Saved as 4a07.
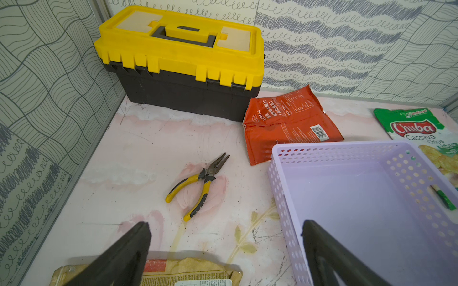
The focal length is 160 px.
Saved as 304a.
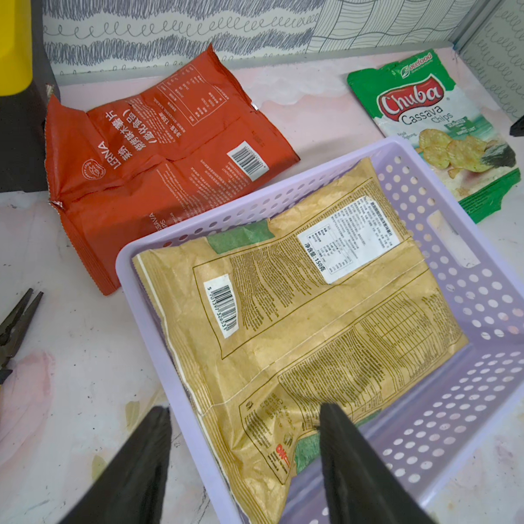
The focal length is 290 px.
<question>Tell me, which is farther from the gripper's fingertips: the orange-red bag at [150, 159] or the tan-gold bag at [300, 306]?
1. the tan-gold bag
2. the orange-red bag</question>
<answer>2</answer>
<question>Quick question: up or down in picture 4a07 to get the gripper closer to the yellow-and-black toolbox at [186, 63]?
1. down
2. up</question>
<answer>2</answer>
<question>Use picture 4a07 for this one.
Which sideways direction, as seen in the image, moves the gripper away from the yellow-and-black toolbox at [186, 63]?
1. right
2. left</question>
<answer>1</answer>
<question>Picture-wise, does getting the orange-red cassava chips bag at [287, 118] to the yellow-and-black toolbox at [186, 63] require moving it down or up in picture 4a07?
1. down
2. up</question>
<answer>2</answer>
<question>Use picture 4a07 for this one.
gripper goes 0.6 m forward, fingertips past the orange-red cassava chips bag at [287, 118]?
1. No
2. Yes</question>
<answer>2</answer>
